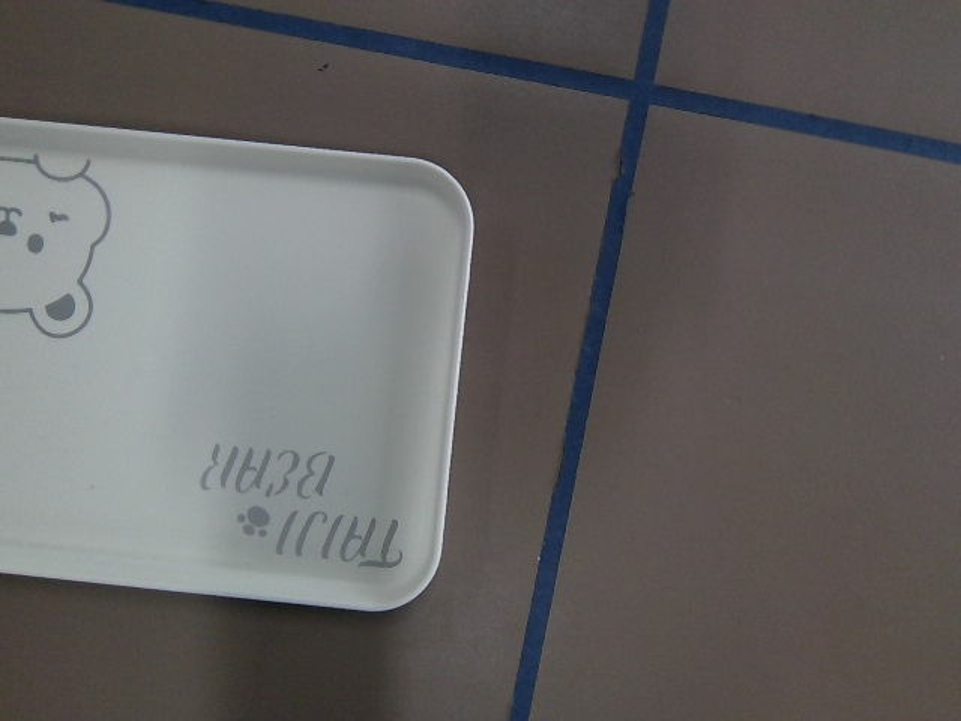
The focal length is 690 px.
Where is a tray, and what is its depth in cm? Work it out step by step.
Position in the image: (231, 316)
Edge pixels: (195, 592), (239, 142)
Apparent span = √((239 - 195)² + (592 - 142)²) = 452 px
Actual span ≈ 22.5 cm
Distance from the camera = focal length × actual span / apparent span = 690 × 22.5 / 452 = 34.3 cm
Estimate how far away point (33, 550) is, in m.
0.35
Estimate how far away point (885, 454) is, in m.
0.35
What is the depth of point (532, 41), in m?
0.35
